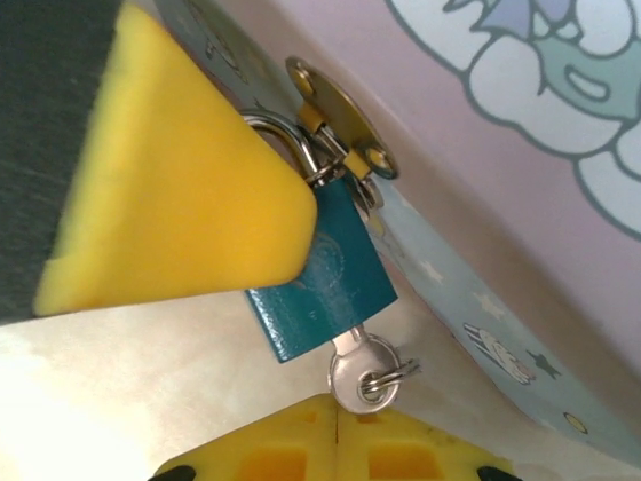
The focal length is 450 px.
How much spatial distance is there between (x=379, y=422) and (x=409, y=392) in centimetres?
4.5

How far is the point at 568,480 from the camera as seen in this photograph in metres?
0.115

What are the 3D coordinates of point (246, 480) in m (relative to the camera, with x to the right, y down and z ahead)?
(-0.011, 0.037, 0.069)

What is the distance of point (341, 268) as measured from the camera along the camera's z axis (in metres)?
0.084

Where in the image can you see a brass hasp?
(338, 108)

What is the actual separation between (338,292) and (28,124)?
0.054m

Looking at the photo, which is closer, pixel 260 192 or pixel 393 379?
pixel 260 192

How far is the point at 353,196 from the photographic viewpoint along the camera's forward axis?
86 millimetres

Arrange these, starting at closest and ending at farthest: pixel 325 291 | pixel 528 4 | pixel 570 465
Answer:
pixel 528 4 → pixel 325 291 → pixel 570 465

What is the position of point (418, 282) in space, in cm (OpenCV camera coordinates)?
(2.4, 1.0, 10.9)

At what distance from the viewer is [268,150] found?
6.5 cm

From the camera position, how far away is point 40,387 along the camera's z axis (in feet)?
0.385

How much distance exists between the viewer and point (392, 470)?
0.237 ft

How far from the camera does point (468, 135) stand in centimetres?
5.3

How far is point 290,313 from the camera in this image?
0.269 feet

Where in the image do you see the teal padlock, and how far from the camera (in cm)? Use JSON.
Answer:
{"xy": [324, 283], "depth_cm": 8.2}

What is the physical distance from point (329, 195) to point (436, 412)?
71 mm

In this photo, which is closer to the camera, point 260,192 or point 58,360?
point 260,192

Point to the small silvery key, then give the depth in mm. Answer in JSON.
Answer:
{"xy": [364, 375], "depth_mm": 84}

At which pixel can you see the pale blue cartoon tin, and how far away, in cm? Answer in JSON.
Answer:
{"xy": [519, 105], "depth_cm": 5.3}

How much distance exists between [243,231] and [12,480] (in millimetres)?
104
